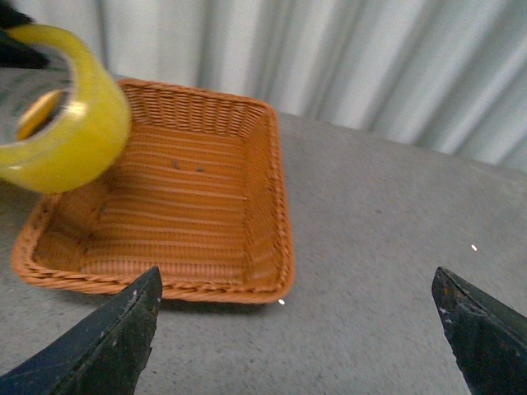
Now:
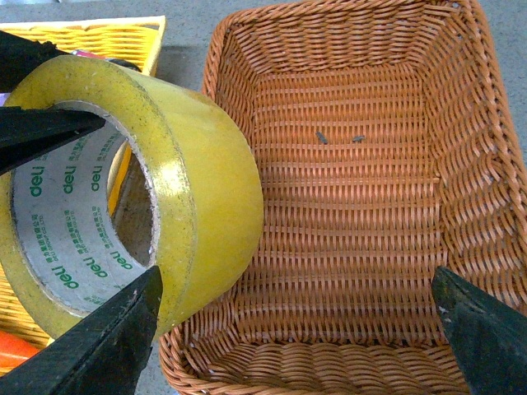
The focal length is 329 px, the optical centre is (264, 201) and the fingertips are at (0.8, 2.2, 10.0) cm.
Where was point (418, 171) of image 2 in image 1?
[235, 192]
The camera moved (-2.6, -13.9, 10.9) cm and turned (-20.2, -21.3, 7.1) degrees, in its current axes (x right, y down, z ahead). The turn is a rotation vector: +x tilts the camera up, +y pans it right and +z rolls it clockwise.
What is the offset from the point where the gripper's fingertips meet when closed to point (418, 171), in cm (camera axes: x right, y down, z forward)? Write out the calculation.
Match in image 1: (235, 192)
Lens distortion: small
With the camera's turn undone = (235, 192) rotated by (20.2, 21.3, -7.1) degrees = (355, 62)
Disparity in y = 62 - 171 = -109 px
Pixels from centre = 62 - 201 = -139 px
Depth = (focal length * move down - pixels from centre * move ahead) / disparity = (329 * (-13.9) - (-139) * 10.9) / (-109) = (-4573.1 - (-1515.1)) / (-109) = -3058 / (-109) = 28.1 cm
Right of the camera = (x - centre x) * depth / focal length = (418 - 264) * 28.1 / 329 = 13.2 cm
Down from the camera = (y - centre y) * depth / focal length = (171 - 201) * 28.1 / 329 = -2.6 cm
Offset = (right, down, depth) - fingertips = (13.2, -2.6, 28.1) - (0.8, 2.2, 10.0) = (12.4, -4.8, 18.1) cm
Would closing now pinch that exact spot? no
